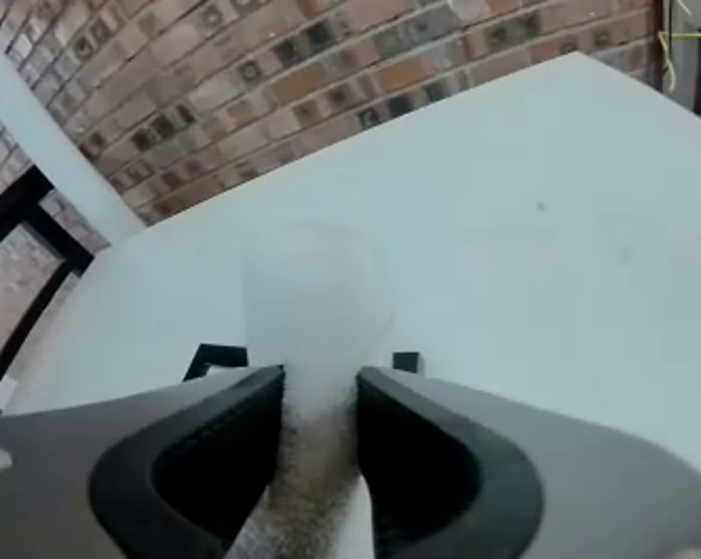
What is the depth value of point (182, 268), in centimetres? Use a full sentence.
In camera coordinates, point (182, 268) has a depth of 32.6 cm.
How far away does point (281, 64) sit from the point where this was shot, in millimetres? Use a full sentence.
Along the camera's viewing axis, point (281, 64) is 482 mm out.
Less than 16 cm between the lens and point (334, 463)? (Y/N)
Y
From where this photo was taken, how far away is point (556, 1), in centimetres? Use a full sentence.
The distance from the camera to point (556, 1) is 36.3 cm.
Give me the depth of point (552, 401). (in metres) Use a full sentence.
Point (552, 401) has a depth from the camera of 0.128 m.
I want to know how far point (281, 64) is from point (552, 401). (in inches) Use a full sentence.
The vector from point (281, 64) to point (552, 401) has a length of 23.9 in.
